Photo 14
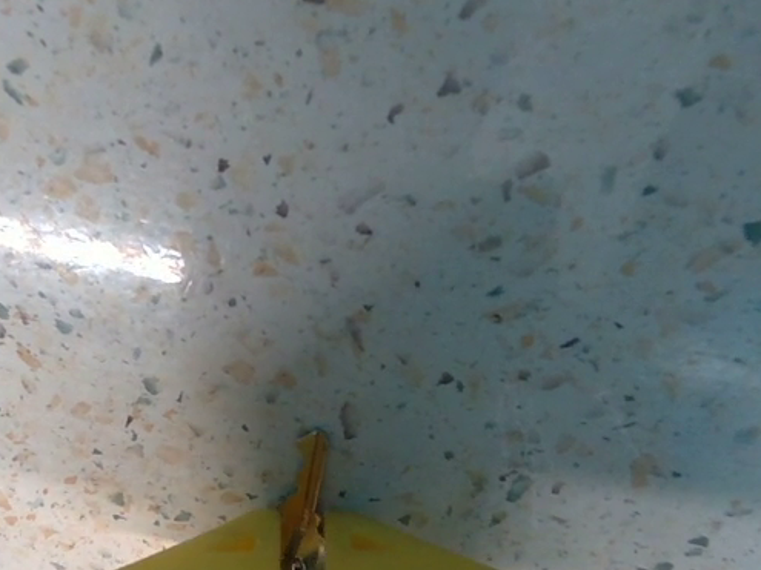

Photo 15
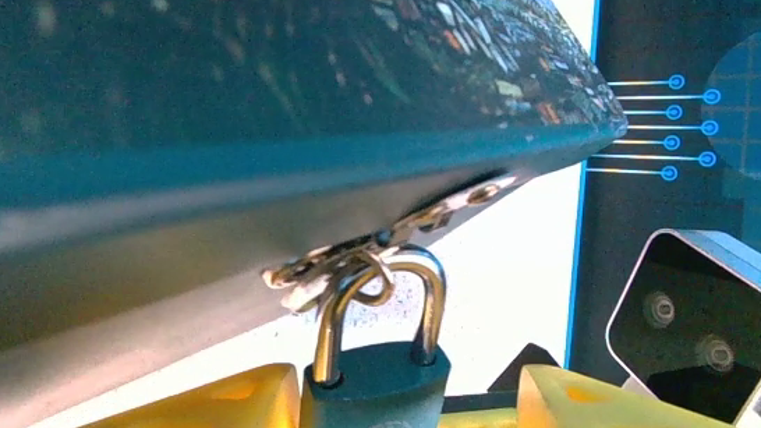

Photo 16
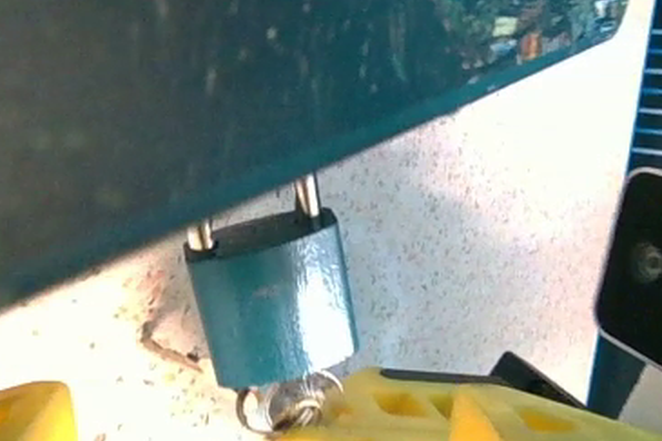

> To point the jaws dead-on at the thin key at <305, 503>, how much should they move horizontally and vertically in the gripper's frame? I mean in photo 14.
Right: 0.0 cm and up: 0.9 cm
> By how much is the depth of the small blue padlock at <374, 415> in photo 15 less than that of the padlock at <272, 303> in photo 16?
2.4 cm
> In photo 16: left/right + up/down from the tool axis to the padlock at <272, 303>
Right: 0.2 cm and up: 0.3 cm
